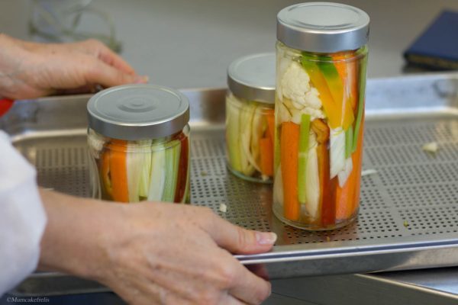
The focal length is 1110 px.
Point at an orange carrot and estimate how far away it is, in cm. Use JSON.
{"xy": [351, 184], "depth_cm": 91.5}
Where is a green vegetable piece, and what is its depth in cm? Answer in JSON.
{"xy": [360, 100], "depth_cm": 88.7}
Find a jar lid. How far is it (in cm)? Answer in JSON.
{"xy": [138, 112], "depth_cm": 91.1}
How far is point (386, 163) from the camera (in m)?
1.052
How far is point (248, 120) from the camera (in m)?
0.986
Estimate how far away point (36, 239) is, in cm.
77.3
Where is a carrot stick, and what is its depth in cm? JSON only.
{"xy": [290, 169], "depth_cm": 90.6}
